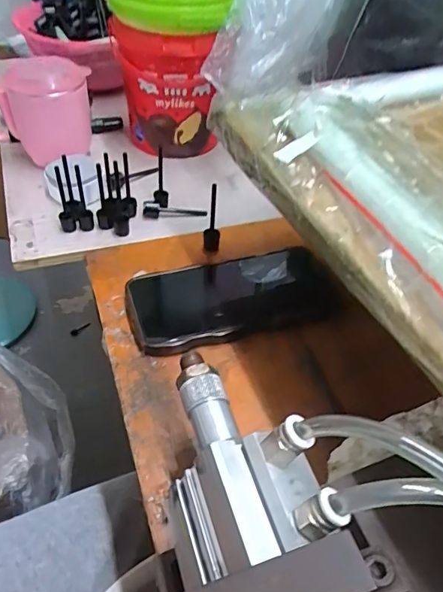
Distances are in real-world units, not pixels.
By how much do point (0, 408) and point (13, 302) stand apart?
2.839 feet

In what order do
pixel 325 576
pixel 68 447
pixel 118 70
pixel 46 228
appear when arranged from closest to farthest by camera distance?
1. pixel 325 576
2. pixel 46 228
3. pixel 118 70
4. pixel 68 447

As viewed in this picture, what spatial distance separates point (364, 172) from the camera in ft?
0.808

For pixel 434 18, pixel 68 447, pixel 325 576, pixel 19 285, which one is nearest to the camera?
pixel 325 576

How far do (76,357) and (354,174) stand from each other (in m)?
1.069

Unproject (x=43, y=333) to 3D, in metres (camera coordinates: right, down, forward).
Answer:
(-0.510, 0.109, 1.287)

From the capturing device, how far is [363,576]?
0.144 meters

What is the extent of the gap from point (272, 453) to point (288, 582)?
51 millimetres

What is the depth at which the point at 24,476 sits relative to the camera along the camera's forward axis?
0.539m

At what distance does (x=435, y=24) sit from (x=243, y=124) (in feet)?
0.642

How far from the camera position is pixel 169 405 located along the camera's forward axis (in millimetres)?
311

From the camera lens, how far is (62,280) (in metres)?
1.354

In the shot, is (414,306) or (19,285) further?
(19,285)

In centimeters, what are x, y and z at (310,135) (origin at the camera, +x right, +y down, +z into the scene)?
(5.1, -9.1, 28.1)

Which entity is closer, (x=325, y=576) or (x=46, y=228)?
(x=325, y=576)

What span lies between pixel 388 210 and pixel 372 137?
7.6 cm

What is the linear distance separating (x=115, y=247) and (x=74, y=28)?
1.116ft

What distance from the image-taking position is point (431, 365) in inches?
7.22

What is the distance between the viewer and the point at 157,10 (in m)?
0.455

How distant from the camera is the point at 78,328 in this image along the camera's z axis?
4.198 ft

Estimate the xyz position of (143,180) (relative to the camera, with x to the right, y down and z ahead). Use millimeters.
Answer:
(-88, -127, 522)

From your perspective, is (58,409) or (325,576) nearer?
(325,576)

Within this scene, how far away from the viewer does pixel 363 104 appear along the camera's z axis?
0.311m
